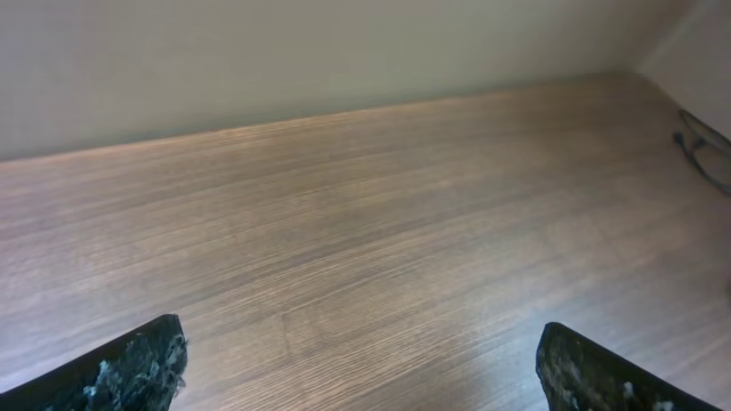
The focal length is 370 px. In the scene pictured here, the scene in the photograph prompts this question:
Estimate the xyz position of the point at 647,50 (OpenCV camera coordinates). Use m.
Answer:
(0.652, -0.362, 0.849)

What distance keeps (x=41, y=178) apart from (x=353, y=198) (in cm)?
36.9

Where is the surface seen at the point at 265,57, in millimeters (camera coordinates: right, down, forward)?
(-130, -193, 477)

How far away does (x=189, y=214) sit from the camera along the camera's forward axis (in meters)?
0.438

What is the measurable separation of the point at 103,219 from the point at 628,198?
0.760 metres

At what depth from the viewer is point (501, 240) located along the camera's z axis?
50.7 cm

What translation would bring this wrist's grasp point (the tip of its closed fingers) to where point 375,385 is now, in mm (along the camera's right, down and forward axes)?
(10, 146, 275)

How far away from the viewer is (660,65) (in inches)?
33.67

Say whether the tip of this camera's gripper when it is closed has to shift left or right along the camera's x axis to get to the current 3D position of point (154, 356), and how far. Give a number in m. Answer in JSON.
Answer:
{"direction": "left", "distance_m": 0.046}

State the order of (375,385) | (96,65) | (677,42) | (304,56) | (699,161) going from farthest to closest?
(677,42) > (699,161) > (304,56) > (96,65) > (375,385)

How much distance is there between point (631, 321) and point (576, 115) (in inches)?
16.35

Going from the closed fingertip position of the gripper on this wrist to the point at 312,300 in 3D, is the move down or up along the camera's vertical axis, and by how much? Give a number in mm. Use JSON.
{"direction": "down", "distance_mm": 70}

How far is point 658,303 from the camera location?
1.634 feet

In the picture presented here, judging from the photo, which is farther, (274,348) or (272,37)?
(272,37)

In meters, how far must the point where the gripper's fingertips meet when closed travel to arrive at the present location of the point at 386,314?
0.332

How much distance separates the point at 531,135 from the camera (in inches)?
25.79

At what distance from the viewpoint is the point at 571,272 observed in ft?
1.638

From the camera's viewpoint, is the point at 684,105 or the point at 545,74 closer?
the point at 545,74

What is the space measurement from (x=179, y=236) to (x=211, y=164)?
11.0 centimetres

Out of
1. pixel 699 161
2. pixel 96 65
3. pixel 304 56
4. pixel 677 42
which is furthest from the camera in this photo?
pixel 677 42

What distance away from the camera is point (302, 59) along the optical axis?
1.650 feet

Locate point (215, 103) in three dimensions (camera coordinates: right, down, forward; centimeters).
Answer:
(-20.6, -14.1, 50.4)

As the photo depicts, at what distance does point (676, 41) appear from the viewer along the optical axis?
0.819 metres

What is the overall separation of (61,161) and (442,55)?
1.815 ft

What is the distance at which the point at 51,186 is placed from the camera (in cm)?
42.4

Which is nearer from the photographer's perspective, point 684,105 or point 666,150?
point 666,150

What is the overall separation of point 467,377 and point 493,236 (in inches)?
7.62
